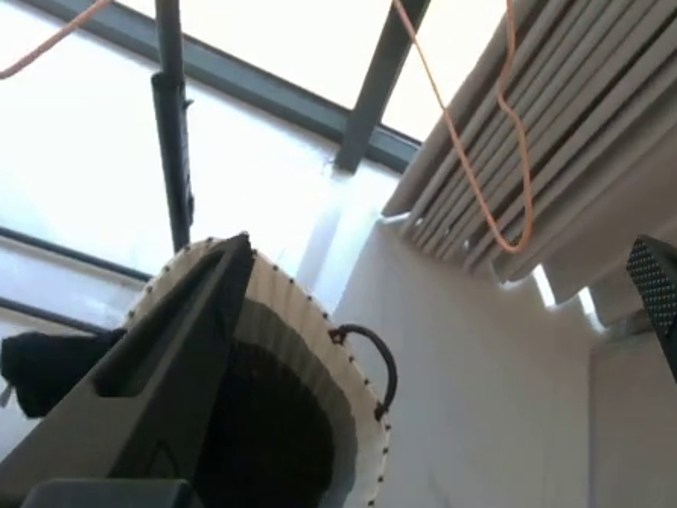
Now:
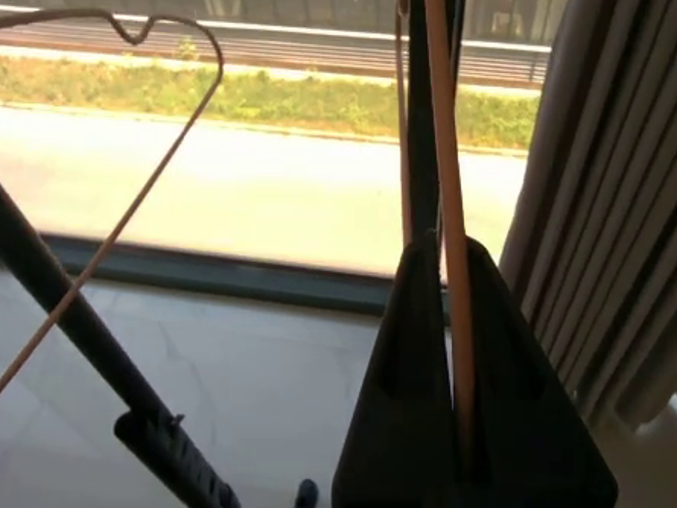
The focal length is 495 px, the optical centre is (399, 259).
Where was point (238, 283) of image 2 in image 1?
[188, 62]
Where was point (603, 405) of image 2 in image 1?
[484, 257]
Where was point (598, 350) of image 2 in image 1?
[495, 209]
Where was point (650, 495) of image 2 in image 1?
[496, 332]
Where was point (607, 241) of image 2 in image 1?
[535, 110]
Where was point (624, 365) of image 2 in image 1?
[511, 227]
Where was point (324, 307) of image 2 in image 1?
[269, 111]
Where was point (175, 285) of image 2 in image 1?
[121, 44]
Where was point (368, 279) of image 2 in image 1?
[316, 97]
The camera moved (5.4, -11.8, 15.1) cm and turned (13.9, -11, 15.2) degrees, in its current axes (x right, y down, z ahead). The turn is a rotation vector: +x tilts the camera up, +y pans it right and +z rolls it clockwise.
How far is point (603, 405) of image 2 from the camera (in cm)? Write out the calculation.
Same point in image 1: (484, 257)
Lens distortion: small
Without the rotation = (484, 257) rotated by (-13.9, 11, -15.2) degrees = (602, 344)
Disparity in y = 344 - 405 = -61 px
Pixels from centre = 344 - 259 = 85 px
Depth = (focal length * move down - pixels from centre * move ahead) / disparity = (495 * (-11.8) - 85 * 15.1) / (-61) = (-5841 - 1283.5) / (-61) = -7124.5 / (-61) = 116.8 cm
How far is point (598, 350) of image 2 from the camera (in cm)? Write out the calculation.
Same point in image 1: (495, 209)
Lens distortion: small
Without the rotation = (495, 209) rotated by (-13.9, 11, -15.2) degrees = (596, 291)
Disparity in y = 291 - 350 = -59 px
Pixels from centre = 291 - 259 = 32 px
Depth = (focal length * move down - pixels from centre * move ahead) / disparity = (495 * (-11.8) - 32 * 15.1) / (-59) = (-5841 - 483.2) / (-59) = -6324.2 / (-59) = 107.2 cm
